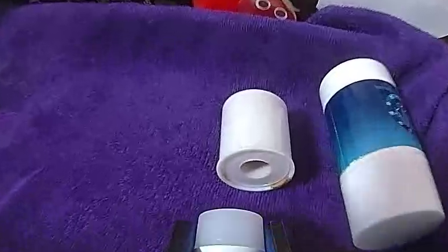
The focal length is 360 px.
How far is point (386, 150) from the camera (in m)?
0.12
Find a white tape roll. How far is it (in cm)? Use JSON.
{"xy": [255, 153], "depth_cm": 12.9}
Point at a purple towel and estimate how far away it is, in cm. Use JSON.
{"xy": [91, 146], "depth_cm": 16.0}
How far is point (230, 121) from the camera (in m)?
0.14
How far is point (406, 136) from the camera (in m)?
0.12
